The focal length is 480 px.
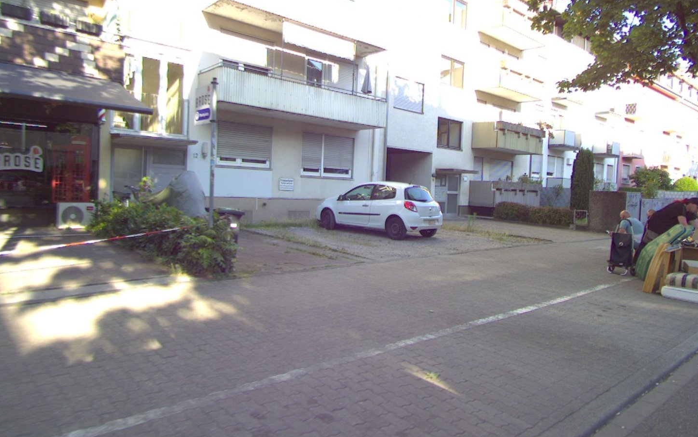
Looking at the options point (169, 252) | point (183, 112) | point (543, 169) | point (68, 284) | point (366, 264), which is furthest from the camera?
point (543, 169)

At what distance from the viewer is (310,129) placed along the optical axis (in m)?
16.9

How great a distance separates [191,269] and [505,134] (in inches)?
753

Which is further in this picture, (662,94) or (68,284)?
(662,94)

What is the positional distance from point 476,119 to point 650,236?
15326mm

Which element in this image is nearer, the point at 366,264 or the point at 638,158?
the point at 366,264

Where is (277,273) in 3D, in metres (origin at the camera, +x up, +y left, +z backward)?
(-0.80, 1.10, -7.34)

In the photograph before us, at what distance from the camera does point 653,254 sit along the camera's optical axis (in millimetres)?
8551

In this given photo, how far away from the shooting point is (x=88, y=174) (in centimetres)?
1206

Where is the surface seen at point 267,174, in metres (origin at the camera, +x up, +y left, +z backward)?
(1.41, 2.69, -15.77)

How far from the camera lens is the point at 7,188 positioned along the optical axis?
37.8ft

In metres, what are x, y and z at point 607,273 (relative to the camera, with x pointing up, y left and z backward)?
(-0.95, -4.70, -8.93)

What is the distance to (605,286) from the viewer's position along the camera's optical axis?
773 cm

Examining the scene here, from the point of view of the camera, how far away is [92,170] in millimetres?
12132

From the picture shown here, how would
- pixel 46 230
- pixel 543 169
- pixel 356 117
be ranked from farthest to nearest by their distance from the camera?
1. pixel 543 169
2. pixel 356 117
3. pixel 46 230

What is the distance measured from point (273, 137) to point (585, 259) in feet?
32.5

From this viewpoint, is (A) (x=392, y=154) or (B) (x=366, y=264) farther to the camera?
(A) (x=392, y=154)

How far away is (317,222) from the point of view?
15342 millimetres

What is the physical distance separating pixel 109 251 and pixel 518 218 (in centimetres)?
1750

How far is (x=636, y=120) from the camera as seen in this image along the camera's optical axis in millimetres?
38623

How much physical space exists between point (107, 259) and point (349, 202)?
740 cm

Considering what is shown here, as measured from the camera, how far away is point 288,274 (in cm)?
737

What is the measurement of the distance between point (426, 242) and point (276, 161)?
628 centimetres
